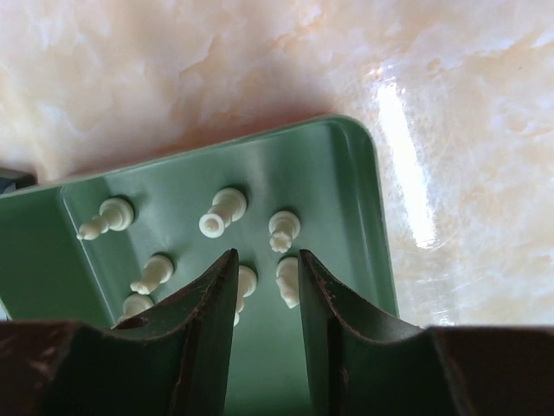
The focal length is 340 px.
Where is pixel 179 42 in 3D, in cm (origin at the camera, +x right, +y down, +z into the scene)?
(-5.0, -8.6, 17.2)

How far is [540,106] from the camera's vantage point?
162mm

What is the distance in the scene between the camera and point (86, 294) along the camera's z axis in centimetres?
20.9

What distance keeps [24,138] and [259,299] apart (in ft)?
0.554

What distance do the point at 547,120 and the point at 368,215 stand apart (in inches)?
3.82

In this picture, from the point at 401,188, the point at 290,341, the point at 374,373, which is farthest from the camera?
the point at 290,341

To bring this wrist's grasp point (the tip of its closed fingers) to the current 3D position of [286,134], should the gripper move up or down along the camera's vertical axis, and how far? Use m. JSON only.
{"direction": "up", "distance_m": 0.060}

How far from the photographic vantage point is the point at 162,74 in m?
0.178

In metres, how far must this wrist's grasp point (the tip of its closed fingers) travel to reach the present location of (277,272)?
0.054

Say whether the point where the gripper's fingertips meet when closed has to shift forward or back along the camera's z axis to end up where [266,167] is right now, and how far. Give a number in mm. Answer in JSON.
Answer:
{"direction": "forward", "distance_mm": 36}

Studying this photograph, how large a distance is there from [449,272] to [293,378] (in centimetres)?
12.1

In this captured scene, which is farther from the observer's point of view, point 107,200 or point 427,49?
point 107,200

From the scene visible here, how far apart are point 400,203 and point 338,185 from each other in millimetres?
35

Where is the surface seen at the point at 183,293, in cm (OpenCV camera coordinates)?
(-2.6, 2.3, 9.4)

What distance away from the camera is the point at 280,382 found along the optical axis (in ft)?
0.749

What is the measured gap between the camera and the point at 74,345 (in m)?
0.032

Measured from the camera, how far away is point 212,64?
173 millimetres

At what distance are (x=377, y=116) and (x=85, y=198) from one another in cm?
17.4

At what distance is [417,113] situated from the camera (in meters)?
0.169

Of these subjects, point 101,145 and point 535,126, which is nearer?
point 535,126

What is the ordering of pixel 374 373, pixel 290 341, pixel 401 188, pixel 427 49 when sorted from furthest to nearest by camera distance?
pixel 290 341
pixel 401 188
pixel 427 49
pixel 374 373

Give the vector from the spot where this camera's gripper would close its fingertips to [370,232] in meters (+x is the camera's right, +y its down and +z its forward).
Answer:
(0.054, -0.008, 0.036)

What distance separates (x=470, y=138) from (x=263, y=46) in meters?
0.114

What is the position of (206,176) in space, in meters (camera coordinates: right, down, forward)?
(-0.039, -0.019, 0.190)

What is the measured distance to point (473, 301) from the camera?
196mm

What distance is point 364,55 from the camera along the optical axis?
0.538ft

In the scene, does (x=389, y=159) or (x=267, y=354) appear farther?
(x=267, y=354)
